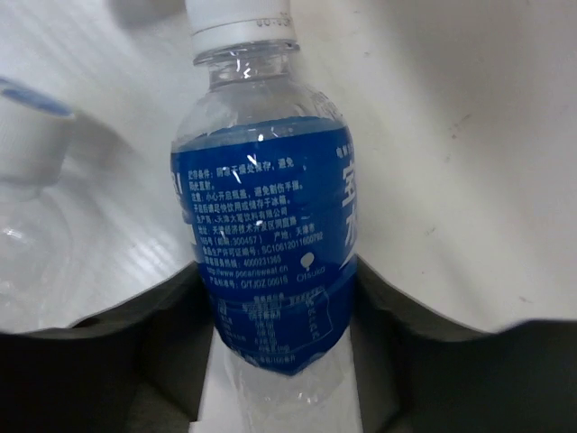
Please give distance of the blue-labelled bottle at (x=262, y=234) from pixel (x=287, y=92). Roughly is fine. Answer in a sentence.
Answer:
The blue-labelled bottle at (x=262, y=234) and pixel (x=287, y=92) sit about 0.04 m from each other.
Give the depth of the blue-labelled bottle at (x=262, y=234) relative to the camera. Roughly is fine. Answer in a sentence.
Answer:
The camera sees the blue-labelled bottle at (x=262, y=234) at a depth of 0.09 m.
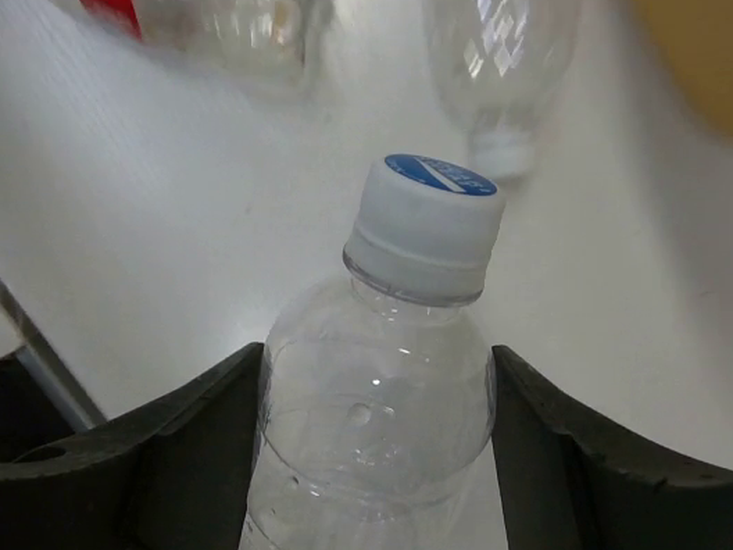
Please give distance of pixel (x=611, y=227) from pixel (x=149, y=106). Roughly is fine. Answer in a sentence.
Answer:
Pixel (x=611, y=227) and pixel (x=149, y=106) sit about 0.25 m from each other.
Give the depth of pixel (x=357, y=22) relative to the camera. Roughly is fine. Answer in a sentence.
Answer:
The camera sees pixel (x=357, y=22) at a depth of 0.26 m.
